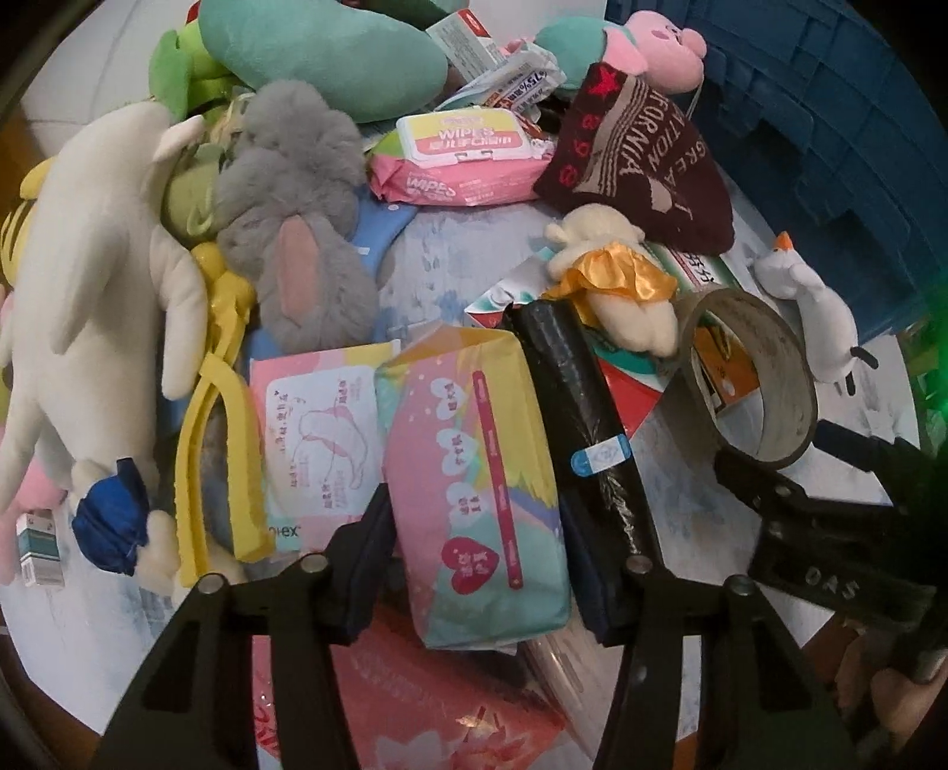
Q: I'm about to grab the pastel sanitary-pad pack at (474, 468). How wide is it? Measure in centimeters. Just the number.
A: 4.4
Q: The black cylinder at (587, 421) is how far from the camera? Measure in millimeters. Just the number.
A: 133
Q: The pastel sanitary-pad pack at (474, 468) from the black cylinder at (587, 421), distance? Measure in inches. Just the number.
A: 2.4
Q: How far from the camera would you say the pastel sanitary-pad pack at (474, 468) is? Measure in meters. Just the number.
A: 0.091
